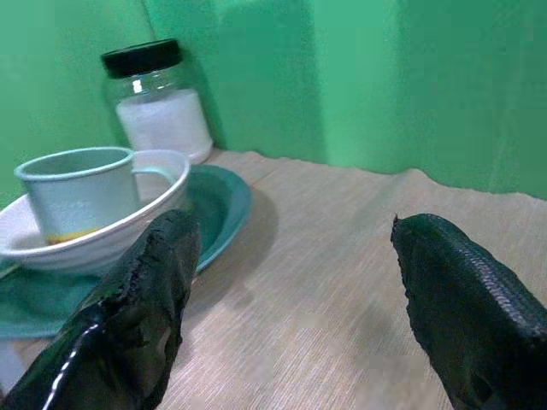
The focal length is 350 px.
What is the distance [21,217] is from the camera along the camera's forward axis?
288 mm

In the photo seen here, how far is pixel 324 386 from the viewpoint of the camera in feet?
0.578

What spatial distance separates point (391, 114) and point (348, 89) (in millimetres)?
48

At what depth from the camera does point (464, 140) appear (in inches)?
11.13

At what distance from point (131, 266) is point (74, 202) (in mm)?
202

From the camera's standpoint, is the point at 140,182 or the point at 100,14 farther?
the point at 100,14

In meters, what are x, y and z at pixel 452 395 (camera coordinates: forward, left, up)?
(0.074, -0.039, -0.042)

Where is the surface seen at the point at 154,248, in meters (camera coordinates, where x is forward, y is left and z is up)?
(0.077, 0.026, -0.010)

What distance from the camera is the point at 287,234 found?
0.294m

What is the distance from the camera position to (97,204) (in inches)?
9.65

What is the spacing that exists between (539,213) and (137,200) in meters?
0.301

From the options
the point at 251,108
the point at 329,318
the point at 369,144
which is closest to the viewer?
the point at 329,318

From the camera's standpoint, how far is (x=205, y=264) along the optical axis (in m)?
0.229

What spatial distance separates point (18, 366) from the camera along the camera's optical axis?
22.7cm

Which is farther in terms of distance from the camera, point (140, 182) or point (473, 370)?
point (140, 182)

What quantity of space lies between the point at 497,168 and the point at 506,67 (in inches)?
3.07

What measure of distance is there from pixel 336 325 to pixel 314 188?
17.1cm

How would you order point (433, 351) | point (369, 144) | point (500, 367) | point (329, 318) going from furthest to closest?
point (369, 144), point (329, 318), point (433, 351), point (500, 367)

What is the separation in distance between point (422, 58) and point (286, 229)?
6.98 inches

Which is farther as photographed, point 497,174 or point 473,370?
point 497,174

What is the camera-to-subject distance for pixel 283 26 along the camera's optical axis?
0.345 metres

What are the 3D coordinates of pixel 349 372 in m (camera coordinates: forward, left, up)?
(0.180, -0.040, -0.089)

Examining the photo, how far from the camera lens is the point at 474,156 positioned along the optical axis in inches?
11.15
